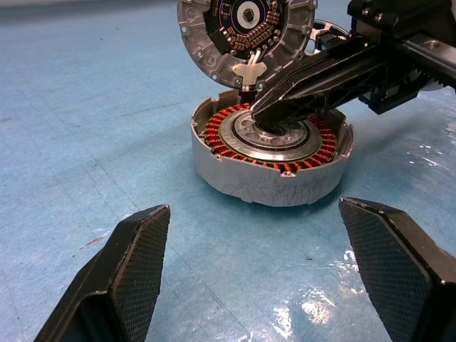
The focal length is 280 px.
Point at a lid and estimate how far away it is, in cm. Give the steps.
Pixel: (241, 42)
Edge pixels: (184, 45), (306, 45)
Apparent span = 306 - 184 = 122 px
Physical span ≈ 7.8 cm
Depth = focal length · physical span / apparent span = 280 · 7.8 / 122 = 17.9 cm
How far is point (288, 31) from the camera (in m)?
0.176
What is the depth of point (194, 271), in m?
0.122
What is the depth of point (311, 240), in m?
0.137
